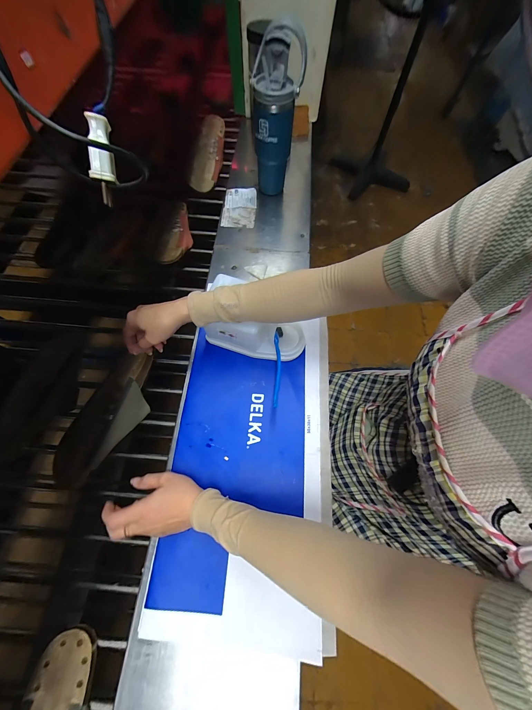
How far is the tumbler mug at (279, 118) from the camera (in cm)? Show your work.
Edge pixels: (292, 21), (260, 192)
True size ≈ 40.3 cm
Size in the image = √((292 − 260)² + (192 − 21)²) = 174 px
Focal length ≈ 250 px
Depth = focal length × true size / size in the image = 250 × 40.3 / 174 = 57.9 cm
